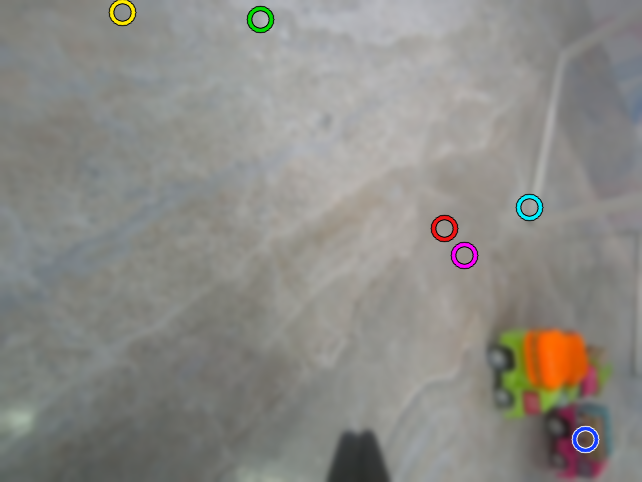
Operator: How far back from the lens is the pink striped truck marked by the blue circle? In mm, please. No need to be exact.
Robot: 196 millimetres
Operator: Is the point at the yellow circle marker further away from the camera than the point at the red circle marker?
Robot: Nope
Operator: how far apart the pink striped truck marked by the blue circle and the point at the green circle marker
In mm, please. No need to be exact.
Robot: 297 millimetres
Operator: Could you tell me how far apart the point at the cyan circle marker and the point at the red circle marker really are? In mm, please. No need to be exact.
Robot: 109 millimetres
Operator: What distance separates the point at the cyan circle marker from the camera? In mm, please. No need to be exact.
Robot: 239 millimetres
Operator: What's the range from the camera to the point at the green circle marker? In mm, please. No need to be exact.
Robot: 138 millimetres
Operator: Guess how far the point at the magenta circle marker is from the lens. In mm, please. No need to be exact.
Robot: 189 millimetres
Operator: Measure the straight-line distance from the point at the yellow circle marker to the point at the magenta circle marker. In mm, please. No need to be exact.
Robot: 182 millimetres
